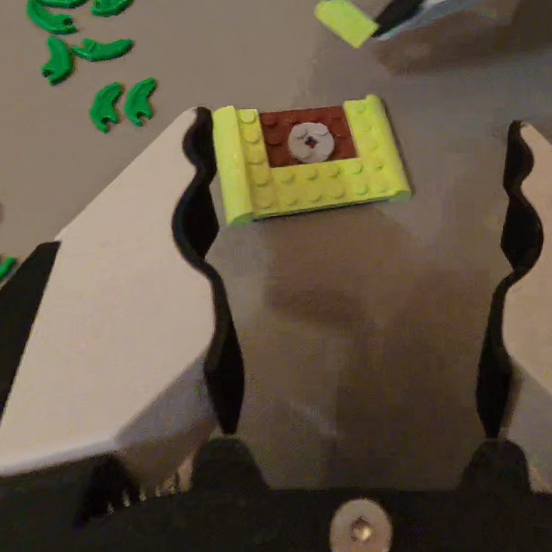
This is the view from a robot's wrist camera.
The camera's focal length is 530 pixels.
| camera-to-pixel (326, 105) distance (centimetres) | 19 |
| pixel (127, 16) camera depth (centimetres) | 20 |
| pixel (279, 134) depth estimate (centimetres) | 18 |
| pixel (259, 433) z distance from camera (centimetres) | 16 |
